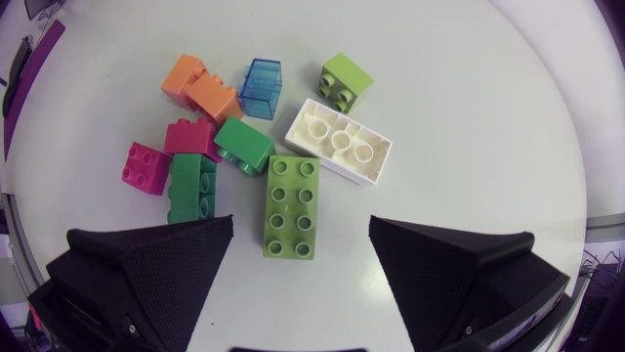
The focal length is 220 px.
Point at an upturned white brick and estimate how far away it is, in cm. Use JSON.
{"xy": [340, 140], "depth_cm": 14.2}
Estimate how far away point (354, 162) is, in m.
0.14
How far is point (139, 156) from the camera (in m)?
0.13
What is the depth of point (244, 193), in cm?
14.9
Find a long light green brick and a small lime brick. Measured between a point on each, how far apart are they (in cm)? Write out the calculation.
Long light green brick: pixel (291, 206), depth: about 12.9 cm
Small lime brick: pixel (346, 79), depth: about 13.5 cm
Difference across the image: about 8.7 cm
Depth difference = 13.5 - 12.9 = 0.6 cm
Distance = sqrt(difference across the image^2 + depth difference^2) = sqrt(8.7^2 + 0.6^2) = 8.7 cm
